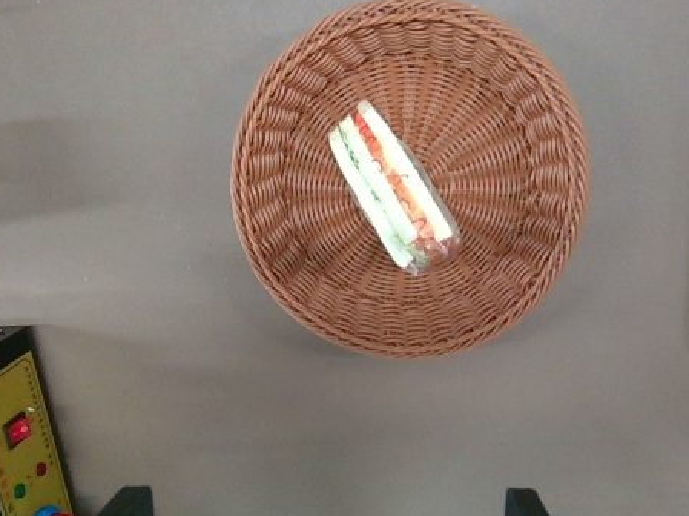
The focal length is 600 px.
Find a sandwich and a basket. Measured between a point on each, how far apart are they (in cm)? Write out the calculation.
Sandwich: at (392, 188), depth ≈ 45.0 cm
Basket: at (511, 260), depth ≈ 53.8 cm
Offset across the image ≈ 12.0 cm
Depth offset = 53.8 - 45.0 = 8.8 cm
Total distance = √(offset across the image² + depth offset²) = √(12.0² + 8.8²) = 14.9 cm
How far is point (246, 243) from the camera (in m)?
0.507
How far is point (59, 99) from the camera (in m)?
0.527
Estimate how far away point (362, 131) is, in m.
0.477
